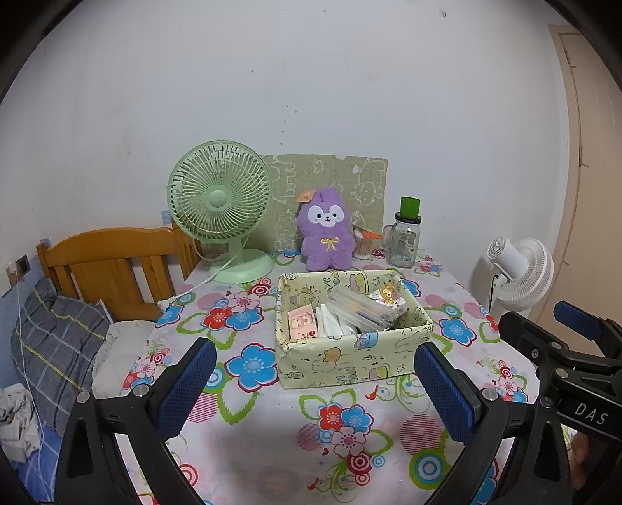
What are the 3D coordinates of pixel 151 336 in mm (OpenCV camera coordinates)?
(-305, 122, 363)

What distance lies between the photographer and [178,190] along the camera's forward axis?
395 mm

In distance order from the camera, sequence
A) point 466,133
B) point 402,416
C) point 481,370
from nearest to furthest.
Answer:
point 402,416
point 481,370
point 466,133

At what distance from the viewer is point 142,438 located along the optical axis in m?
0.042

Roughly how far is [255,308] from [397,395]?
0.306 metres

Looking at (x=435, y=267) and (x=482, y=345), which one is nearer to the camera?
(x=482, y=345)

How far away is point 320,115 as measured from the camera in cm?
54.6

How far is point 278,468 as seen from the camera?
0.638 feet

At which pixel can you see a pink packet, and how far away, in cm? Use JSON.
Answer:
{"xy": [302, 321], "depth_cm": 34.4}

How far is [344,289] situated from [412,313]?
4.08 inches

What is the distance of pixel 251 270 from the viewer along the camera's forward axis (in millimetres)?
565

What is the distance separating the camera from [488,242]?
2.513 feet

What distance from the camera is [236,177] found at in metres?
0.408

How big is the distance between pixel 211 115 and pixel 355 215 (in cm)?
51.2

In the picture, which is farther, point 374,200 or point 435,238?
point 435,238

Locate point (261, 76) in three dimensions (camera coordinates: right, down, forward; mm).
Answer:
(-141, -527, 474)

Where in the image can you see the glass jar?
(403,245)

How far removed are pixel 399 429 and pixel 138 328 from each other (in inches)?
24.95

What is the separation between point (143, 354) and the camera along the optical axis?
32.0 centimetres
